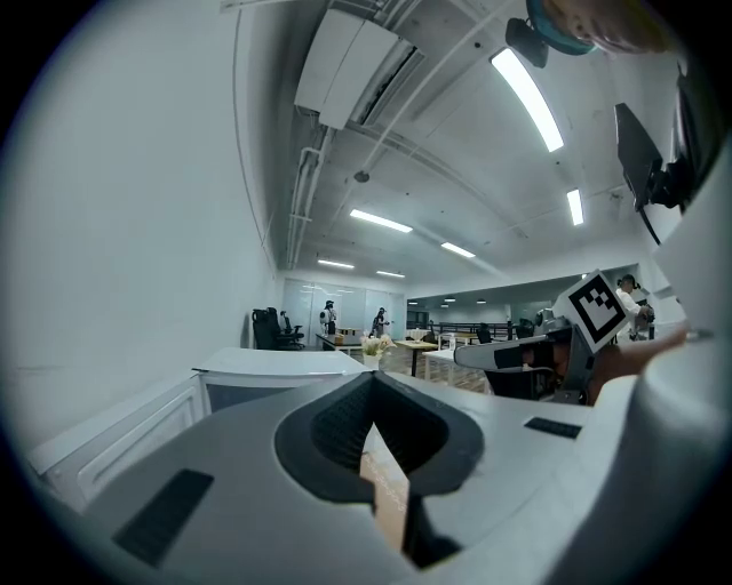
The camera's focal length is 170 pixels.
(1) please estimate depth for the spot at (466, 310)
Report lengths in m.
Solution: about 5.82 meters
(2) please estimate depth for the spot at (399, 361)
Report lengths in m.
Solution: about 4.25 meters
(3) please estimate depth for the spot at (484, 232)
Report lengths in m.
Solution: about 3.86 meters
(4) please estimate depth for the spot at (404, 242)
Report lengths in m.
Solution: about 5.07 meters
(5) please estimate depth for the spot at (483, 285)
Report lengths in m.
Solution: about 4.88 meters
(6) please estimate depth for the spot at (399, 365)
Report lengths in m.
Solution: about 3.92 meters
(7) Camera distance of the spot at (303, 187) (m)?
Solution: about 1.96 meters
